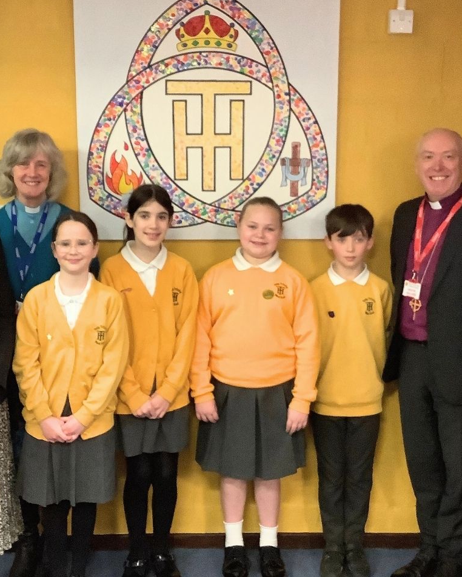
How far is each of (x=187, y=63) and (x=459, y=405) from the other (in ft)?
5.56

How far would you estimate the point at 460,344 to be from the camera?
2.53 m

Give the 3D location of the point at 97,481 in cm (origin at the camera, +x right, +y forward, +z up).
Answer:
(-46, 237, -67)

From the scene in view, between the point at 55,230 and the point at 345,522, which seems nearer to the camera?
the point at 55,230

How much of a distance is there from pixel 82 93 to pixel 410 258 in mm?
1450

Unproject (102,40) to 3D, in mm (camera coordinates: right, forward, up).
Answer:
(-510, 2700, 988)

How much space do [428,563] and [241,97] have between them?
2.00m

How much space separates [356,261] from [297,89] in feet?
2.42

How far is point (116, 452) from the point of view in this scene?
8.71 ft

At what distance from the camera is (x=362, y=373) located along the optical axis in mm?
2707

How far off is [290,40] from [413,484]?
6.03ft

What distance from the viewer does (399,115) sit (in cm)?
284

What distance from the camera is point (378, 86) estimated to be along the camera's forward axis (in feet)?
9.27

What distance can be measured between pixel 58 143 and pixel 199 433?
1.31 metres

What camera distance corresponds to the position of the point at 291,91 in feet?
9.14

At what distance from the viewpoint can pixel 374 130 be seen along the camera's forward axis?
9.35 feet

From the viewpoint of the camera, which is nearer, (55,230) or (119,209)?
(55,230)

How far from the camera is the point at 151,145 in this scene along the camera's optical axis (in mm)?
2777

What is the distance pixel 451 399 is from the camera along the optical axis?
101 inches

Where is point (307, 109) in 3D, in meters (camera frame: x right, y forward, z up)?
(0.31, 2.80, 0.73)
